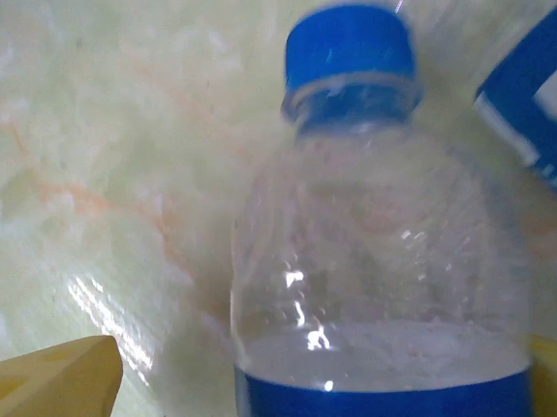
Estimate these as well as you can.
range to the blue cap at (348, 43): 8.1 cm
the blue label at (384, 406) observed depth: 5.7 cm
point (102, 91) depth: 12.8 cm
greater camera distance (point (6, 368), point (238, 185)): Point (238, 185)
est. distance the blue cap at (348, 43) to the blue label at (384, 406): 7.1 cm
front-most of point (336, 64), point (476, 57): Point (336, 64)
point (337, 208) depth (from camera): 7.4 cm
